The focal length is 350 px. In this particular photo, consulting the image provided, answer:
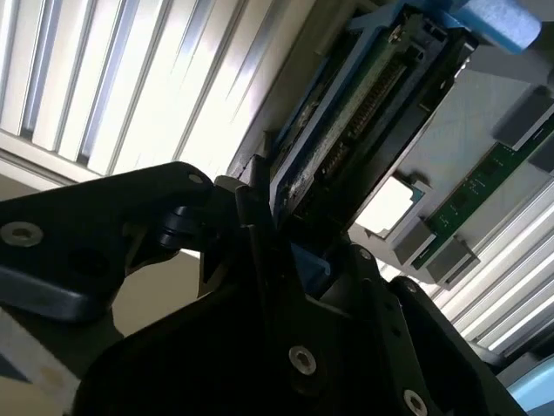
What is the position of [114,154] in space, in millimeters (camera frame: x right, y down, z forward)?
(-120, -39, 253)

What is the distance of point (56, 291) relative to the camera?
6.0cm

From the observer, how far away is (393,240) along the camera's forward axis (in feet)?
0.904

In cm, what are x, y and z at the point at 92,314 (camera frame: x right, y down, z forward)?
(-3.4, 2.0, 6.3)

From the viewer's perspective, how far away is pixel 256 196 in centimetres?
12.0

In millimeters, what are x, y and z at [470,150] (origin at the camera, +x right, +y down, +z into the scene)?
(137, -41, 242)

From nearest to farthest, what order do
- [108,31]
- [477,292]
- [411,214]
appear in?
[108,31], [411,214], [477,292]

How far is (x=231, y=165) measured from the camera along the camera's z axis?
0.253 metres

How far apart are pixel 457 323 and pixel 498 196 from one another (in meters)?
0.144

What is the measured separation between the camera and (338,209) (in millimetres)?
113

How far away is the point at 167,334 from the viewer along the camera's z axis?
2.58 inches

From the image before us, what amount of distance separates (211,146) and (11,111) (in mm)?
141

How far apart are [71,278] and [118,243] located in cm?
1.3

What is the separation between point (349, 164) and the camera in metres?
0.107

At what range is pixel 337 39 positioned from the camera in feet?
0.661

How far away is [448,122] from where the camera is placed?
0.233m

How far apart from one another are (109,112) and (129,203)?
7.16 inches

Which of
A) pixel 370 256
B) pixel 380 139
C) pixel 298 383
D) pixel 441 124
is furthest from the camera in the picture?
pixel 441 124

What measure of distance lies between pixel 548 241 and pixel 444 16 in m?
0.281

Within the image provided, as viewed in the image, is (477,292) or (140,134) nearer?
(140,134)

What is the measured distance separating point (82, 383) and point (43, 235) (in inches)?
1.20

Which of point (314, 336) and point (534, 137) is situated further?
point (534, 137)

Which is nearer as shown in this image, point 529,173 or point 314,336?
point 314,336
